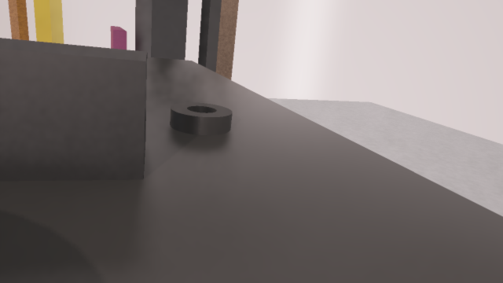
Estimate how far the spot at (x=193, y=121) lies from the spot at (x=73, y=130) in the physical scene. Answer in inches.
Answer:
5.4 inches.
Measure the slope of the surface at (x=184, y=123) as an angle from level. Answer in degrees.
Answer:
90 degrees.
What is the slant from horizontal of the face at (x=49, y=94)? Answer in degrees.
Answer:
90 degrees.
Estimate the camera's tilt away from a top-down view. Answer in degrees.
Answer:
72 degrees.
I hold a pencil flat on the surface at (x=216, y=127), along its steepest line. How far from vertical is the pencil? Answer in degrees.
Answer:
0 degrees.
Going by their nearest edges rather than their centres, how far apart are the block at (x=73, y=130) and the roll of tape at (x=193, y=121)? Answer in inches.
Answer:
2.0 inches.
